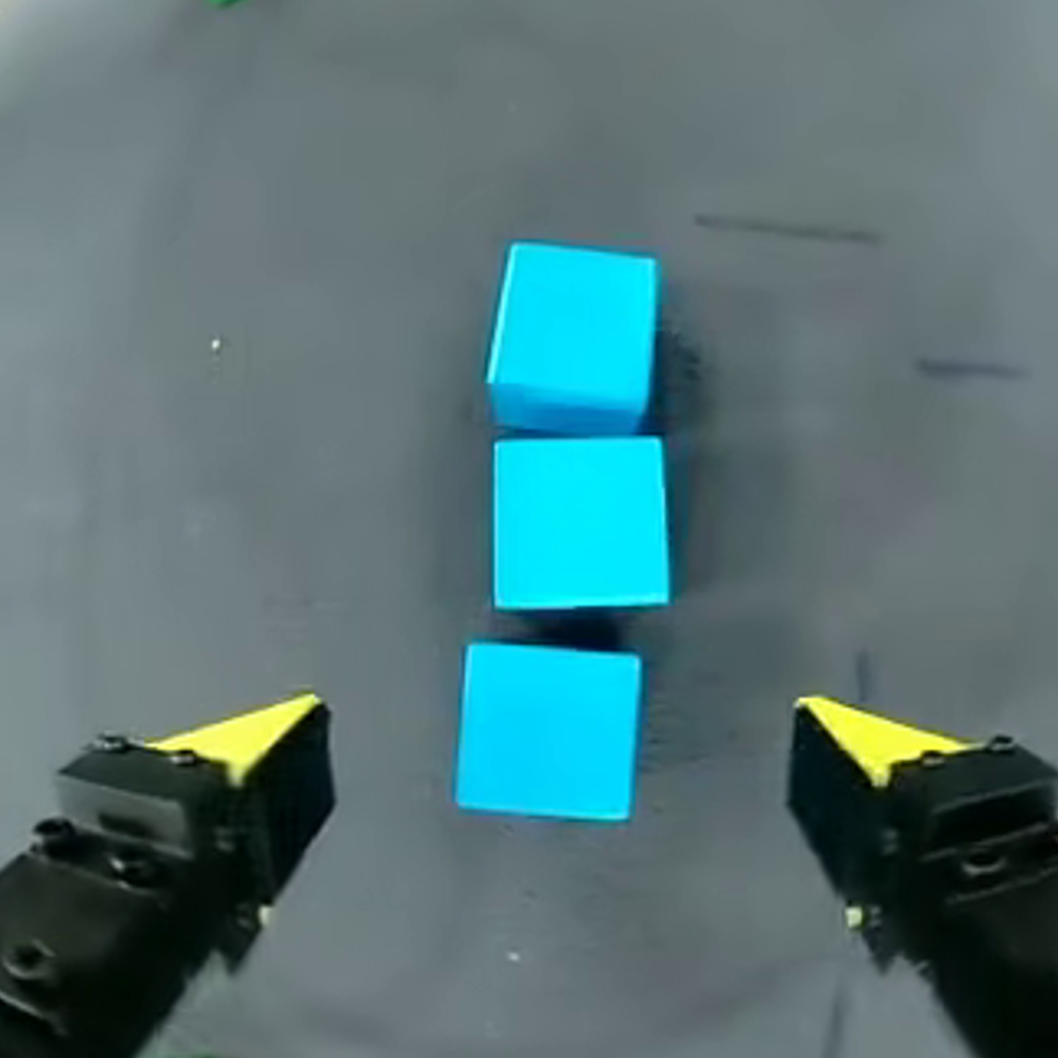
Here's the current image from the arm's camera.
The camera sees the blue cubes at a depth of 11.9 centimeters.
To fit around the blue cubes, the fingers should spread 3.0 centimeters.
